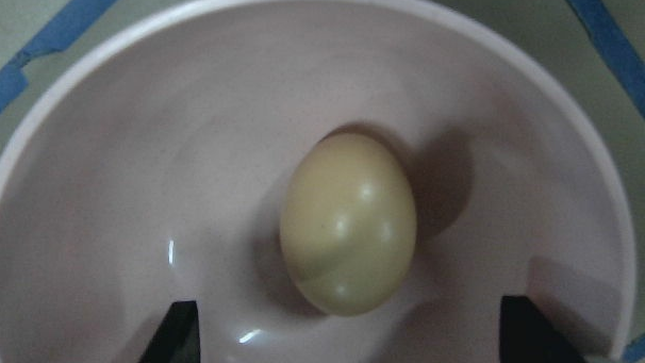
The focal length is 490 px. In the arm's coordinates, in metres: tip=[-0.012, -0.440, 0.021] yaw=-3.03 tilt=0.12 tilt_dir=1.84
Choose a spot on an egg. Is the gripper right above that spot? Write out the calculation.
Egg: at (348, 217)
Going straight down, the gripper lands at: (345, 311)
Error right in the image ≈ 0.000 m
Error up in the image ≈ 0.036 m
Image right, in the arm's axes = (cos(yaw), sin(yaw)) = (cos(-3.03), sin(-3.03)) = (-0.994, -0.111)
Image up, in the arm's axes = (-sin(yaw), cos(yaw)) = (0.111, -0.994)
Move = error right × image right + error up × image up = 0.000 × (-0.994, -0.111) + 0.036 × (0.111, -0.994) = (0.004, -0.036) m
Target = tip + move = (-0.012, -0.440) + (0.004, -0.036) = (-0.008, -0.476) m
Distance to move = √(0.004² + (-0.036)²) = 0.036 m
Lined up (within 0.02 m)? 0.036 ≥ 0.02, so no
